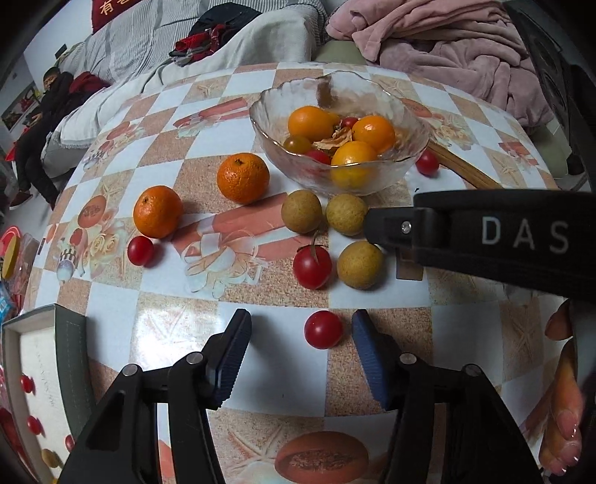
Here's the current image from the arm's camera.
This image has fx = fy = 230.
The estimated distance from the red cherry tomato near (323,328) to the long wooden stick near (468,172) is 194 mm.
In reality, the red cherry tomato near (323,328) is 19 mm wide.
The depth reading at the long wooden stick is 163 mm.
